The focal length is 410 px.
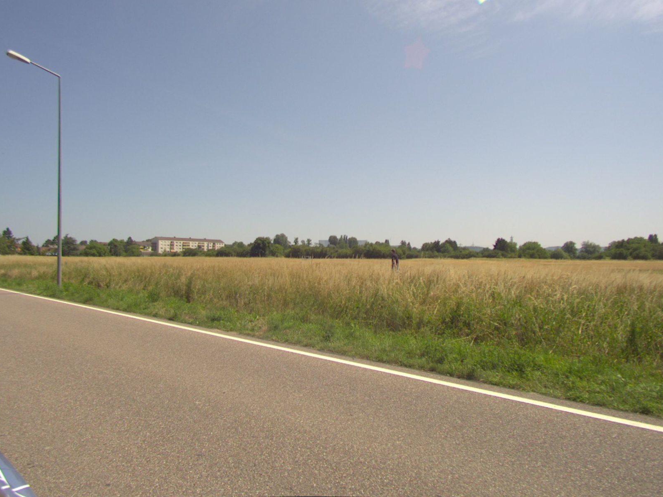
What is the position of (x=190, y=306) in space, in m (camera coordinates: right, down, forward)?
(-3.65, 1.46, 10.53)

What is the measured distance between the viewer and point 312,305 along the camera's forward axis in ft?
29.6

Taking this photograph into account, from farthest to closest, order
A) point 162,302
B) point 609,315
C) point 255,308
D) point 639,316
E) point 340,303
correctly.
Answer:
point 162,302 → point 255,308 → point 340,303 → point 609,315 → point 639,316

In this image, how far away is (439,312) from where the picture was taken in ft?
23.3

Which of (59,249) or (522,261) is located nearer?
(522,261)

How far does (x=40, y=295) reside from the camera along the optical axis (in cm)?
1466

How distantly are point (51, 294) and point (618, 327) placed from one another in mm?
16364

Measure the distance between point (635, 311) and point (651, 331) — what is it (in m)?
1.07

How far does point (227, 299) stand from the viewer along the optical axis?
10669 millimetres

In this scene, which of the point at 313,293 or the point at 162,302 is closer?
the point at 313,293

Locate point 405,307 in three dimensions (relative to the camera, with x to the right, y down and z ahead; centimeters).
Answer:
(129, 100, 731)

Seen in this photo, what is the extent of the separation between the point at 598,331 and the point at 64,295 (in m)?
15.2

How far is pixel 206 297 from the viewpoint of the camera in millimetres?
11345

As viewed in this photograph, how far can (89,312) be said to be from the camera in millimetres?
10397

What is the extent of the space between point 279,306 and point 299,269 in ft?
13.2

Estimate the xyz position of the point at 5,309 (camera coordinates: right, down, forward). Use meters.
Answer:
(-8.93, 1.63, 10.95)

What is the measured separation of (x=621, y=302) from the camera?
6.47 meters

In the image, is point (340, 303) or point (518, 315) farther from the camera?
point (340, 303)

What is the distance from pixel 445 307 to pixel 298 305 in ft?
11.0

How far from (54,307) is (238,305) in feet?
18.9

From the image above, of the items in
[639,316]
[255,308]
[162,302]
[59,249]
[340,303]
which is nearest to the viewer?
[639,316]

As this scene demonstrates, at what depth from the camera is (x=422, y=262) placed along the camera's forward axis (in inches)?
476

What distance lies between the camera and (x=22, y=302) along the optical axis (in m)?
12.8
